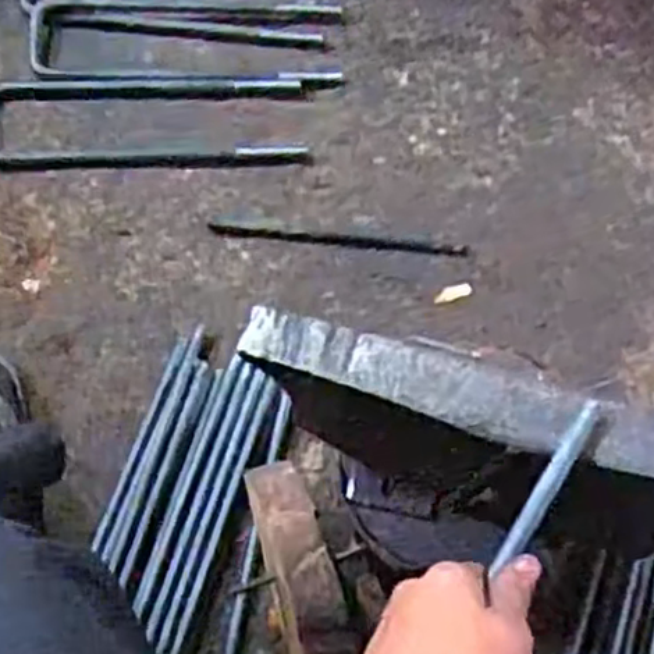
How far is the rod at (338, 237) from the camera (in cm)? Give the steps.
Endpoints: (208, 224), (470, 249)
Actual size: about 28.5 cm
Size in pixels = sqrt((470 - 208)^2 + (249 - 224)^2) = 263 px
Focal length: about 930 px
Depth = focal length * actual size / size in pixels = 930 * 28.5 / 263 = 100.8 cm
